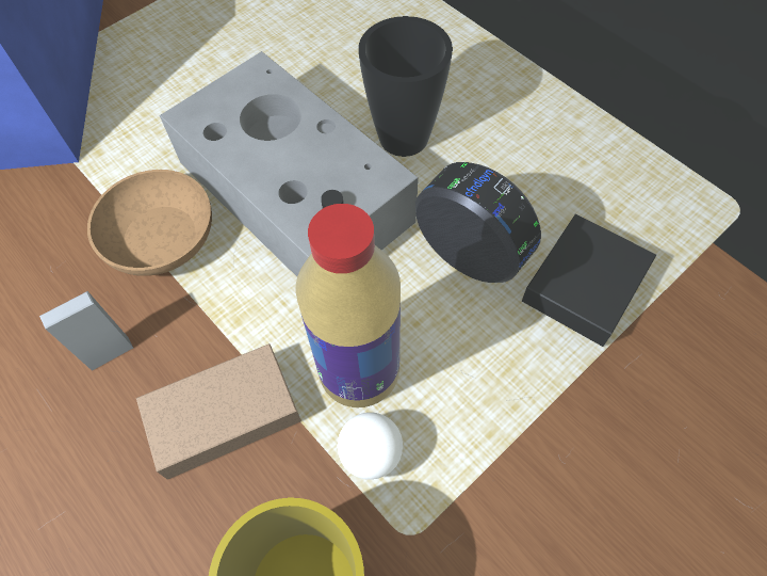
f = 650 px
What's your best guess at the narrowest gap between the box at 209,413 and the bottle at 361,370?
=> 2.1 cm
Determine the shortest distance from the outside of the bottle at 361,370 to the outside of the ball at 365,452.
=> 1.1 cm
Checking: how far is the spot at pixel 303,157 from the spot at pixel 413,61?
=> 12.1 cm
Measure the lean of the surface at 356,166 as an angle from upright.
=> 90 deg
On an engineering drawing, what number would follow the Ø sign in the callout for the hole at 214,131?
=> 1.7 cm
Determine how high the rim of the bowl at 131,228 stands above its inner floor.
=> 2.4 cm
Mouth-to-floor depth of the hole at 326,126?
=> 0.4 cm
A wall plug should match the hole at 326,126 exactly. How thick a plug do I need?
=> 1.4 cm
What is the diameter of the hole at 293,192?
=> 2.0 cm
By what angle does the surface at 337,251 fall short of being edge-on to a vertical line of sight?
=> 90 deg
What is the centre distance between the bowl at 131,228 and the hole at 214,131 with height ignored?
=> 7.4 cm
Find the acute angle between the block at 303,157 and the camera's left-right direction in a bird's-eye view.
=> 47 deg
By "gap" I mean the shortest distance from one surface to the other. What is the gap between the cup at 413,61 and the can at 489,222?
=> 5.3 cm
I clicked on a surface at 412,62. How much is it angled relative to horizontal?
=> 83 deg
